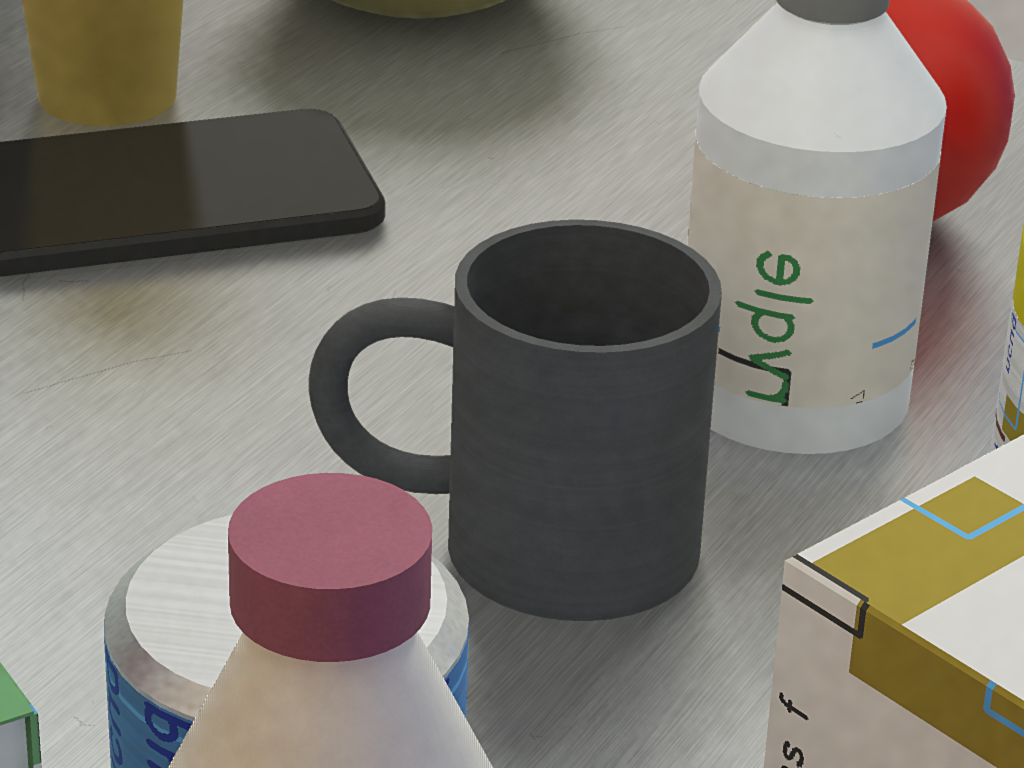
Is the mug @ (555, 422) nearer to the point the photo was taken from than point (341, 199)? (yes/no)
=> yes
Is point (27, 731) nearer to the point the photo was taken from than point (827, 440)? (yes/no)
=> yes
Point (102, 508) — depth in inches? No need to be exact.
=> 30in
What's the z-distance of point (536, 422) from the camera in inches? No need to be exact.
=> 27in
